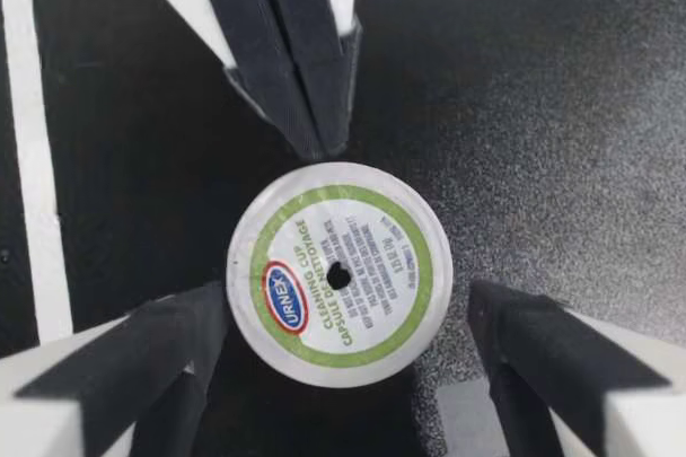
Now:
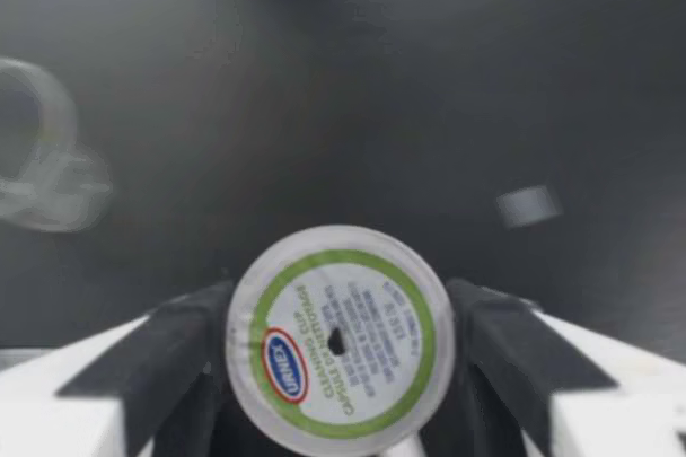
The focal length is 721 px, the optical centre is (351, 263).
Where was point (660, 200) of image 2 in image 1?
out of view
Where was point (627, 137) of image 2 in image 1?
out of view
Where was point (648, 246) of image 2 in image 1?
out of view
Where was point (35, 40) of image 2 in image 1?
out of view
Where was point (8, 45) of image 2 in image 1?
out of view
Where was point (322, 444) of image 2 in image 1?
moved
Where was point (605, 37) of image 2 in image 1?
out of view
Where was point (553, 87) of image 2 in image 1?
out of view
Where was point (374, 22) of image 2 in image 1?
out of view
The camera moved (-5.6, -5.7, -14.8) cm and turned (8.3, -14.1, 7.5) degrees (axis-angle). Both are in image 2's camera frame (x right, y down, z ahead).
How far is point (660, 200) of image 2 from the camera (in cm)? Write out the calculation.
Same point in image 1: out of view, so can't triangulate
Depth by eye ≈ 35.1 cm
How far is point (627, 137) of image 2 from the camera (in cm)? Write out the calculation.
Same point in image 1: out of view, so can't triangulate
Depth by eye ≈ 36.3 cm
